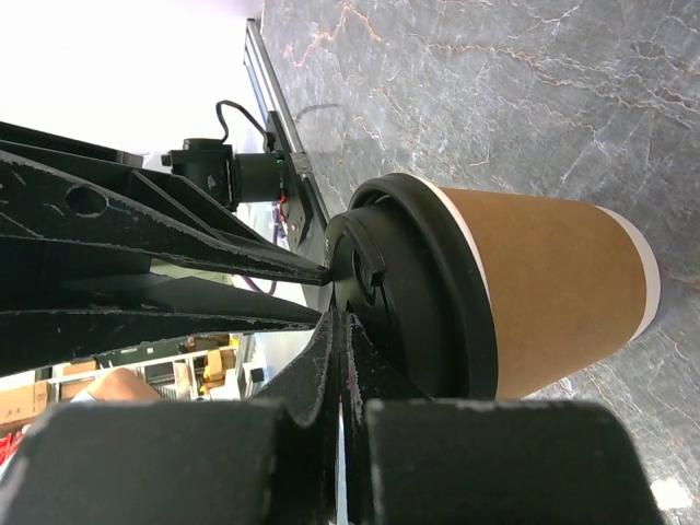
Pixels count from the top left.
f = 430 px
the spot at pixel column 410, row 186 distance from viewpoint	12.2 centimeters
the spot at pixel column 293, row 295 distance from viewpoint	59.0 centimeters
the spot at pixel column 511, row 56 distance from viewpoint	20.2 centimeters
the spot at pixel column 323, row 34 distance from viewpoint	41.0 centimeters
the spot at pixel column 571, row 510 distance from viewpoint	3.0 centimeters
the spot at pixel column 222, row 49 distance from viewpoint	71.8 centimeters
